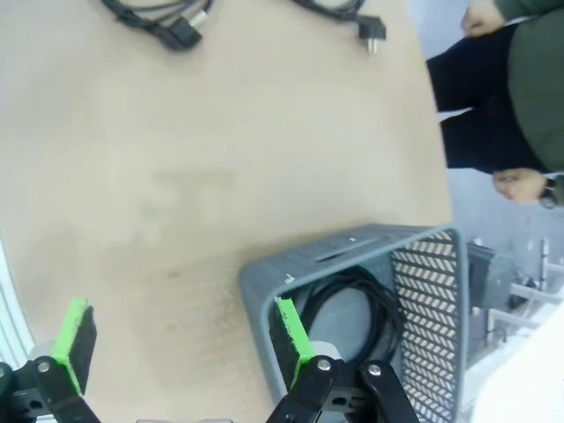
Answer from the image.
the spot at pixel (339, 68) depth (from camera) (cm) ... 36.1
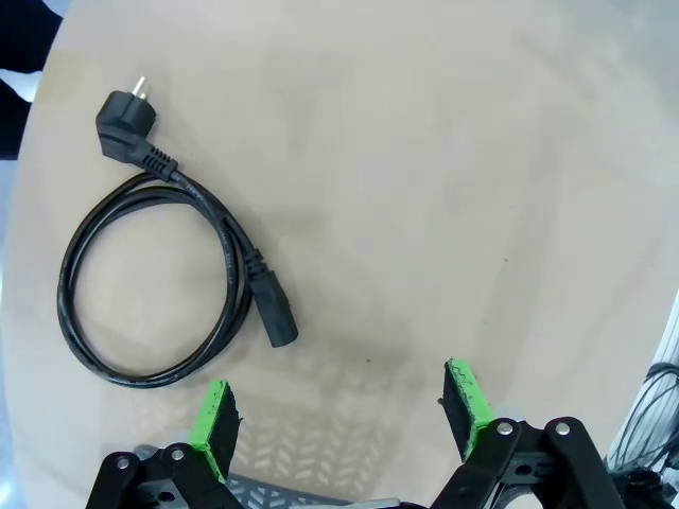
the spot at pixel (386, 210) depth (from camera) (cm) ... 24.2
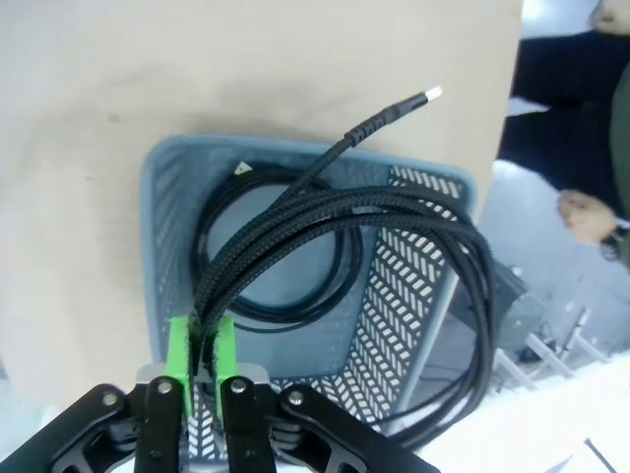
the spot at pixel (90, 274) depth (from camera) (cm) ... 31.7
